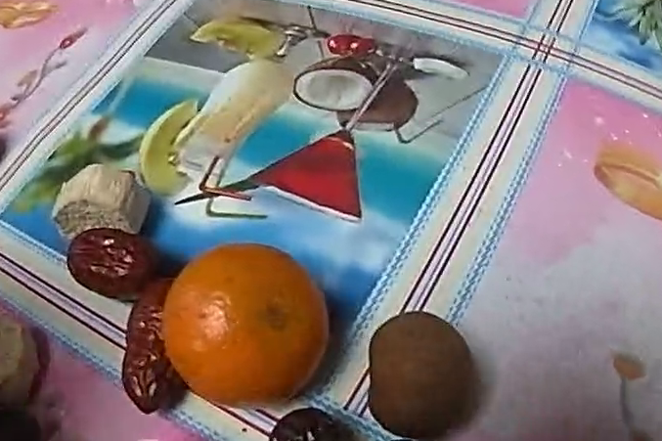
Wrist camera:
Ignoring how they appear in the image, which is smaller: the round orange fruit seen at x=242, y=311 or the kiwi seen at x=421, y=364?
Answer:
the kiwi
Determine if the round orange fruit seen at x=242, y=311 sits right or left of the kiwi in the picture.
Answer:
left
